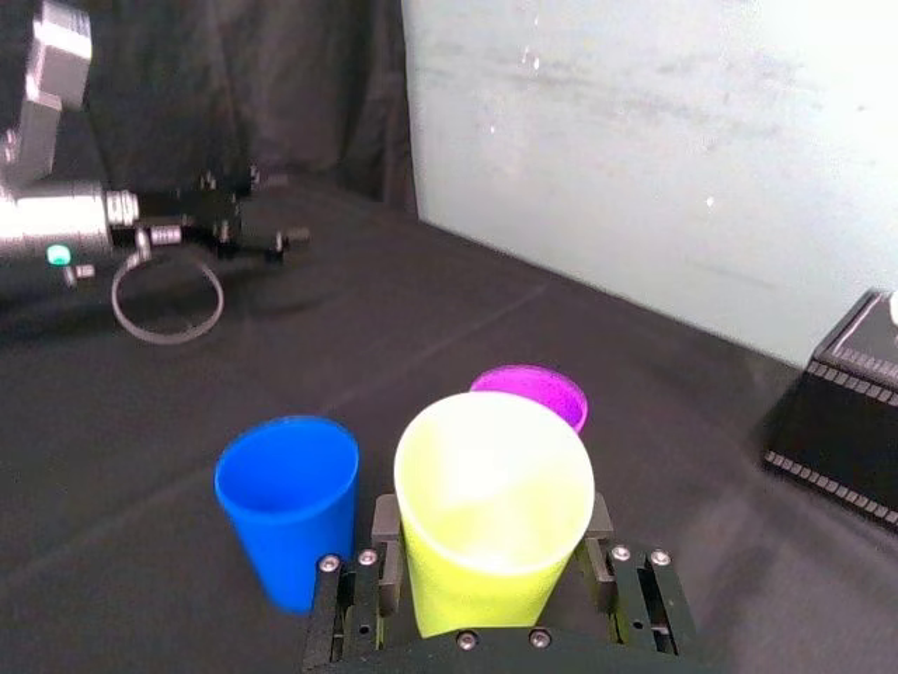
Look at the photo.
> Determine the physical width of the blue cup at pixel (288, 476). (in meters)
0.06 m
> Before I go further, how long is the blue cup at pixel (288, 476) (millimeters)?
close to 95 mm
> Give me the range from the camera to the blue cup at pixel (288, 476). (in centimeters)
That's 29 cm.
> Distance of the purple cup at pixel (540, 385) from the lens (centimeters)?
Maybe 33 cm.
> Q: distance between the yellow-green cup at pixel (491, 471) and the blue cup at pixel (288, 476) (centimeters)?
Close to 14 cm.
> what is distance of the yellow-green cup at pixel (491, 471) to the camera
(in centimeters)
19 cm.
